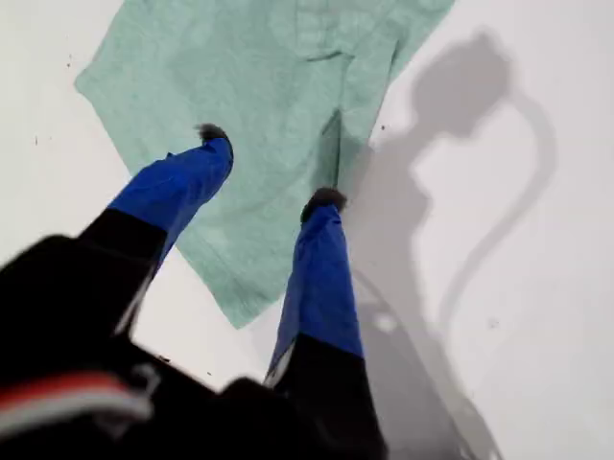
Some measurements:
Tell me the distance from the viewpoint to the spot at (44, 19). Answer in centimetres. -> 43.2 cm.
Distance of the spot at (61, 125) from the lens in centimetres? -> 43.6 cm.
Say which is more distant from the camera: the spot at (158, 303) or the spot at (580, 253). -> The spot at (158, 303).
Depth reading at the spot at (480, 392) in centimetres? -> 29.3 cm.
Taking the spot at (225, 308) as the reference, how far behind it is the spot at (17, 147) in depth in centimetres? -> 9.3 cm.
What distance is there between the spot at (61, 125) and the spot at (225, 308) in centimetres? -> 23.5 cm.
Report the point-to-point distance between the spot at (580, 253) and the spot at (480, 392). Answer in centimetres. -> 10.3 cm.
